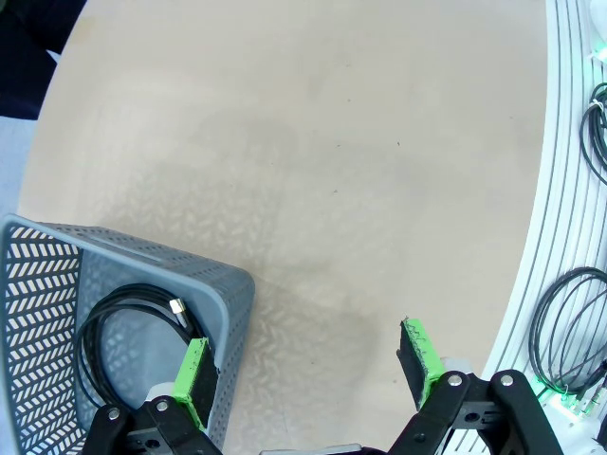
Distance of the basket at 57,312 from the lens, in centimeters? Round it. 30 cm
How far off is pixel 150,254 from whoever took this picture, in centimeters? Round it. 25 cm
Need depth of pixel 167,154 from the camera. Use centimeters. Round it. 33 cm
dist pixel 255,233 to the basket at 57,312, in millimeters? 240 mm
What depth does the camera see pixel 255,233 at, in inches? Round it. 13 in
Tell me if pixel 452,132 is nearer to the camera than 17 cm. no
